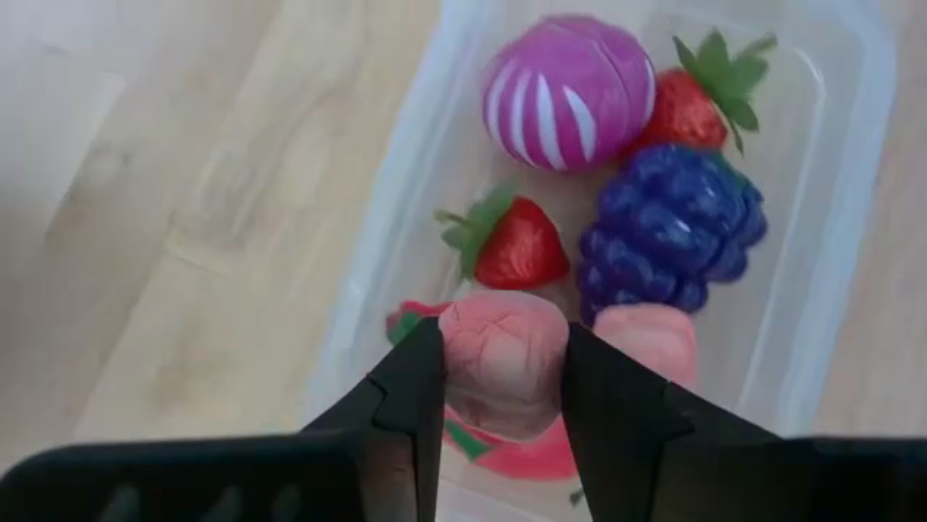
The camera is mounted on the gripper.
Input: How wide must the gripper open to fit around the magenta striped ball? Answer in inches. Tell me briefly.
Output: Around 1.9 inches across.
